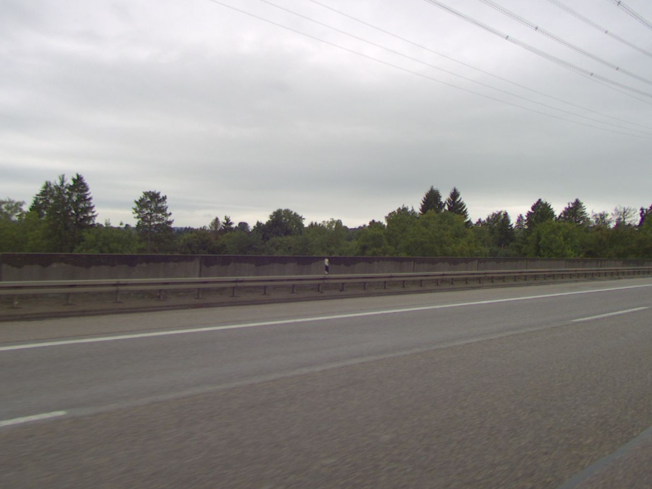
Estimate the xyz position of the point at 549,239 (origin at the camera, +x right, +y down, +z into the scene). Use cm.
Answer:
(3083, -62, 7617)

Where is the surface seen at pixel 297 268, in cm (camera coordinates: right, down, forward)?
(-113, 87, 2004)

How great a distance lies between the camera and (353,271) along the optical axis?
73.5 ft

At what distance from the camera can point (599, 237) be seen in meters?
77.5

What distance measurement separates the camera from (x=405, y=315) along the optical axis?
43.4ft

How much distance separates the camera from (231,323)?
438 inches

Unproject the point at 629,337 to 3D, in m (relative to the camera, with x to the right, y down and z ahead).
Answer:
(5.63, 1.67, 10.37)

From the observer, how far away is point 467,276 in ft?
94.7

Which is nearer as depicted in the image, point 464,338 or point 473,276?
point 464,338

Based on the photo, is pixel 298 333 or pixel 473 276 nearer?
pixel 298 333

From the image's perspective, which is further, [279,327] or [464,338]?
[279,327]

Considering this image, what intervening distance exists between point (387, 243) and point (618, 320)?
55.8 meters

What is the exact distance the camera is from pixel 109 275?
14748 millimetres

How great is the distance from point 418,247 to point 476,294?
48450mm

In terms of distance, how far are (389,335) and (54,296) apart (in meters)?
9.33

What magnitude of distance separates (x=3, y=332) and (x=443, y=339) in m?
7.95

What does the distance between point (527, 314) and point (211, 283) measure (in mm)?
8885

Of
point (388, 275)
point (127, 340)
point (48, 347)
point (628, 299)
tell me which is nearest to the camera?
point (48, 347)

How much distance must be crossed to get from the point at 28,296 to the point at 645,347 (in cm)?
1370

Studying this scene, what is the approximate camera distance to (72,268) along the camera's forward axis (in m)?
14.0

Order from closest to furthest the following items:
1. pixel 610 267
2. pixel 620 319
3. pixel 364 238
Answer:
pixel 620 319, pixel 610 267, pixel 364 238

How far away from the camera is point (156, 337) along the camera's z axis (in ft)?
29.6

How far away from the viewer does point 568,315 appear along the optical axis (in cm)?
1400
